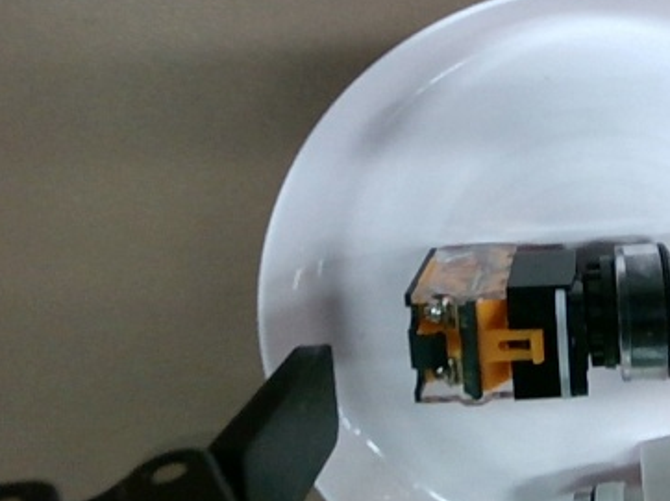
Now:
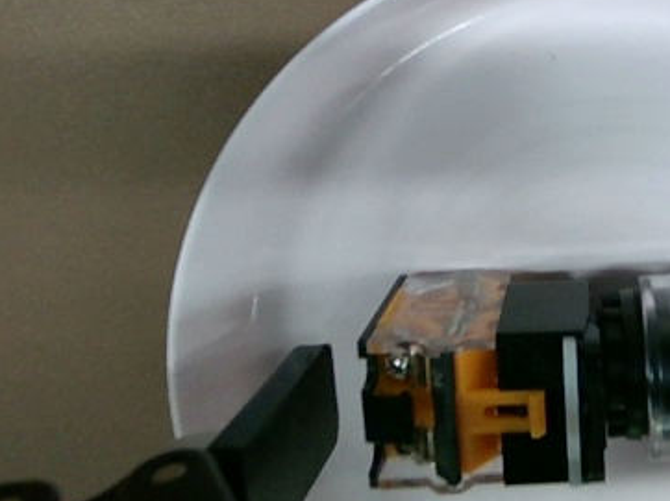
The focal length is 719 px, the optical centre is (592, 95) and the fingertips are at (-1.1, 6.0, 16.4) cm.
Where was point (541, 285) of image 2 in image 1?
[540, 254]
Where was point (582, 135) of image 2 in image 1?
[573, 138]
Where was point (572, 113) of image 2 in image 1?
[565, 121]
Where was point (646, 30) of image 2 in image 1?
[622, 57]
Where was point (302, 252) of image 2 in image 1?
[357, 230]
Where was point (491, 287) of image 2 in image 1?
[502, 256]
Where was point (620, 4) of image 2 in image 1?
[602, 37]
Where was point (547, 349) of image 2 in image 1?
[544, 299]
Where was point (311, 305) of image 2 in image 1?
[364, 271]
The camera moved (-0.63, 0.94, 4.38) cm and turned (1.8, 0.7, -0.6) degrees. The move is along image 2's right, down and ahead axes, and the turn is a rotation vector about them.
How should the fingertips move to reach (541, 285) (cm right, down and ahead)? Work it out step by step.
In image 1: (540, 254)
Lens distortion: small
Corrected for the turn = (540, 254) rotated by (-1.8, -0.7, 0.6) degrees = (529, 277)
Parallax in x = 529 - 541 = -12 px
Pixels from centre = 529 - 592 = -63 px
Depth = (focal length * move right - pixels from centre * move ahead) / parallax = (719 * (-0.63) - (-63) * 4.38) / (-12) = (-452.97 - (-275.94)) / (-12) = -177.03 / (-12) = 14.8 cm
Right of the camera = (x - centre x) * depth / focal length = (541 - 592) * 14.8 / 719 = -1.0 cm
Down from the camera = (y - centre y) * depth / focal length = (285 - 95) * 14.8 / 719 = 3.9 cm
From the fingertips = (right, down, depth) - fingertips = (-1.0, 3.9, 14.8) - (-1.1, 6.0, 16.4) = (0.1, -2.1, -1.6) cm
Between the fingers? no
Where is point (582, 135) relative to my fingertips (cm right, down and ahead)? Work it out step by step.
In image 1: (573, 138)
Lens distortion: small
Corrected for the turn = (573, 138) rotated by (-1.8, -0.7, 0.6) degrees = (564, 160)
Parallax in y = 160 - 135 = 25 px
Pixels from centre = 160 - 95 = 65 px
Depth = (focal length * move down - pixels from centre * move ahead) / parallax = (719 * 0.94 - 65 * 4.38) / 25 = (675.86 - 284.7) / 25 = 391.16 / 25 = 15.6 cm
Right of the camera = (x - centre x) * depth / focal length = (582 - 592) * 15.6 / 719 = -0.2 cm
Down from the camera = (y - centre y) * depth / focal length = (135 - 95) * 15.6 / 719 = 0.9 cm
From the fingertips = (right, down, depth) - fingertips = (-0.2, 0.9, 15.6) - (-1.1, 6.0, 16.4) = (0.9, -5.1, -0.8) cm
Between the fingers? no
